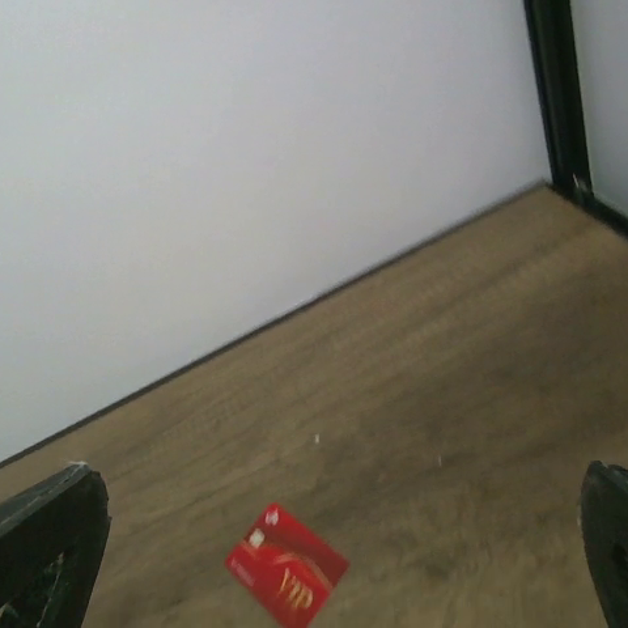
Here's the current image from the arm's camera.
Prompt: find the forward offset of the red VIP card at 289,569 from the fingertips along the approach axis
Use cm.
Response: 15.9 cm

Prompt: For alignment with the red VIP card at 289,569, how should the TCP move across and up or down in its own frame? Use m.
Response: left 0.034 m, down 0.223 m

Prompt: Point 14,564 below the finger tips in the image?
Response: yes

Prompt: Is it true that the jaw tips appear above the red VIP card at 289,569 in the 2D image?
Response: yes

